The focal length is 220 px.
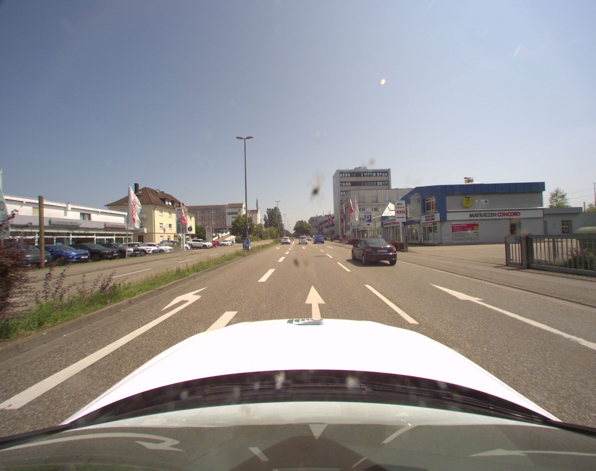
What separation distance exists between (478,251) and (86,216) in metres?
46.4

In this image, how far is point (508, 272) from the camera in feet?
26.0

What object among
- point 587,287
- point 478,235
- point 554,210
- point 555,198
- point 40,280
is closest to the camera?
point 40,280

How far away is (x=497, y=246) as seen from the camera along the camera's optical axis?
1910 cm

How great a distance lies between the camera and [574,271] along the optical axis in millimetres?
7045

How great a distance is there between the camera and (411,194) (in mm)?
30579

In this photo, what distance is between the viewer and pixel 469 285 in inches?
258

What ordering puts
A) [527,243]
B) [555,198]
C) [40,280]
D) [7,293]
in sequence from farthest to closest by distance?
1. [555,198]
2. [527,243]
3. [40,280]
4. [7,293]

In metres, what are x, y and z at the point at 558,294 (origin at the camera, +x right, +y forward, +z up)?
(5.99, 5.21, -1.40)

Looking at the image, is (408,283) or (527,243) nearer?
(408,283)

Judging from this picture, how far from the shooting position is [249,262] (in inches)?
532

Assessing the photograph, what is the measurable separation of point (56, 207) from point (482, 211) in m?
50.7

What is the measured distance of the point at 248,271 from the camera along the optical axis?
9840mm

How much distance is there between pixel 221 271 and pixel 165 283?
3.32 meters

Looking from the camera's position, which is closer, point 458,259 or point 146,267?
point 458,259

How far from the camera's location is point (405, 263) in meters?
11.6

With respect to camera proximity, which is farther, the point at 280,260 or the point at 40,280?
the point at 280,260

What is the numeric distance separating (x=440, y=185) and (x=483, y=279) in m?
20.6

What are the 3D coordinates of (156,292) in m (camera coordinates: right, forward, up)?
(-3.93, 6.02, -1.56)

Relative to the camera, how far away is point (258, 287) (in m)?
6.79

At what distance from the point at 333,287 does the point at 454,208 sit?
963 inches

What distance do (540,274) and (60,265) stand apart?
12262mm

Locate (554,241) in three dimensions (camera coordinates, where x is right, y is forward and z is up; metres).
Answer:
(9.12, 8.04, -0.26)
